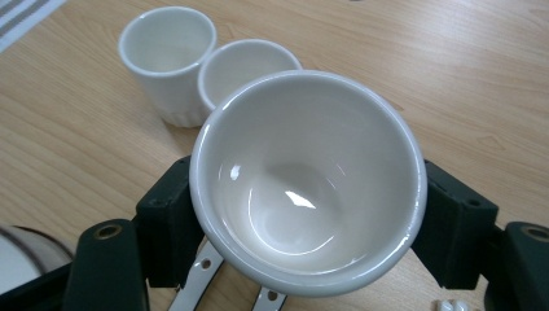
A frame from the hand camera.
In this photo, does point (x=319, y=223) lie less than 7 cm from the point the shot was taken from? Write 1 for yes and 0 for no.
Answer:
0
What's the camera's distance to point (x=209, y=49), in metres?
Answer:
Somewhere near 0.176 m.
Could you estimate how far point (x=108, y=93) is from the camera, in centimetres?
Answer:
24.3 cm.
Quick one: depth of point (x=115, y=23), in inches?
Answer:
Approximately 11.0 in.
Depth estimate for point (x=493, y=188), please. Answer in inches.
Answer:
8.4 in.
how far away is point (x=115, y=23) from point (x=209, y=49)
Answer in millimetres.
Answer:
Estimated: 169 mm.
